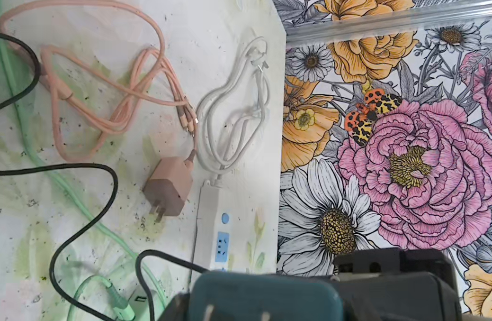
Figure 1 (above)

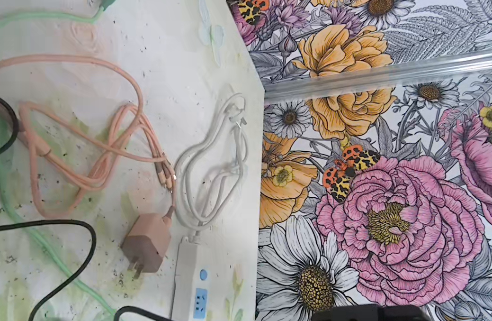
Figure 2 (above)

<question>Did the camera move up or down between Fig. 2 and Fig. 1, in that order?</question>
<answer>down</answer>
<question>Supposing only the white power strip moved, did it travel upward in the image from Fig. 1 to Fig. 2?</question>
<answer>no</answer>
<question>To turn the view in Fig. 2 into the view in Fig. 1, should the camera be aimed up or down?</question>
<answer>down</answer>
